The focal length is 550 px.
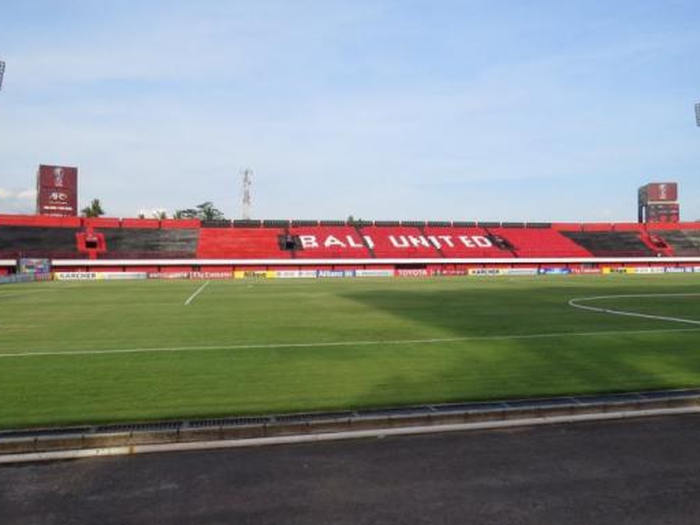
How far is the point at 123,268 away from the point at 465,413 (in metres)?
53.7

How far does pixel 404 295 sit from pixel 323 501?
2428 centimetres

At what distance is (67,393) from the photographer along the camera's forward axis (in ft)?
28.2

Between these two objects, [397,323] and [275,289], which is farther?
[275,289]

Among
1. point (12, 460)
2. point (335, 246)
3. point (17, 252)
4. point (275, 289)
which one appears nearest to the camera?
point (12, 460)

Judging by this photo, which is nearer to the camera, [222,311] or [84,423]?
[84,423]

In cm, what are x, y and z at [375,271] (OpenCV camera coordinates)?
(271, 96, 5869)

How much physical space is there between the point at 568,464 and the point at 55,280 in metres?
51.6

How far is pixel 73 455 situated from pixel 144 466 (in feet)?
3.04

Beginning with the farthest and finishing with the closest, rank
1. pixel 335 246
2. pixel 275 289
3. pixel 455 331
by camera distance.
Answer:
pixel 335 246, pixel 275 289, pixel 455 331

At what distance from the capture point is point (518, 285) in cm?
3734

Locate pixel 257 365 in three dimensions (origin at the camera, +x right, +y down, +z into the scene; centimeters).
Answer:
(-179, 200, 1062)

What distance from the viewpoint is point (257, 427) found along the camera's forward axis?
6742 millimetres

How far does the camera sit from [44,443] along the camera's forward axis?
6293 mm

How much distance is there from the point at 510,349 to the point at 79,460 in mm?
9118

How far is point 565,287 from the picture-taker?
34030 millimetres

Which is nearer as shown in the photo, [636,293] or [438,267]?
[636,293]

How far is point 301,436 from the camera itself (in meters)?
6.64

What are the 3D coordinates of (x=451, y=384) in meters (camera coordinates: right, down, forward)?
(1.67, 2.01, 9.02)

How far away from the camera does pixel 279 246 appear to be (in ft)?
204

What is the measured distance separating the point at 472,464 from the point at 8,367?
9265mm

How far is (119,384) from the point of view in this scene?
9195mm

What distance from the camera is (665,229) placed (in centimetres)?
7231
